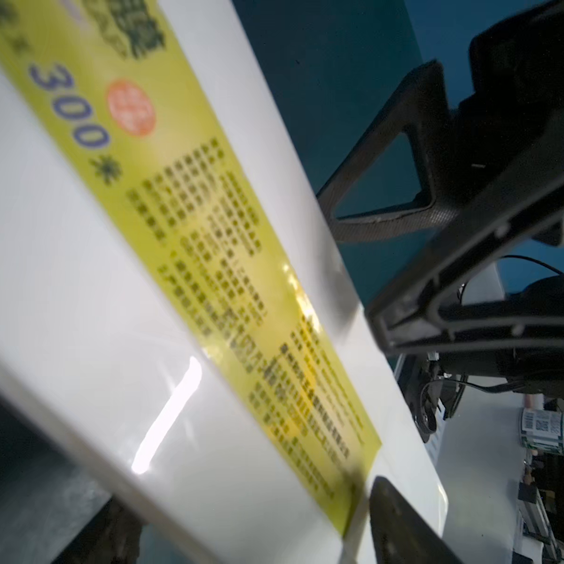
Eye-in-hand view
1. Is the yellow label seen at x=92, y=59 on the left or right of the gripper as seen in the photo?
left
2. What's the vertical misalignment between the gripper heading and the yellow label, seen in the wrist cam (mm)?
up 98 mm
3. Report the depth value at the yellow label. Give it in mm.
50 mm
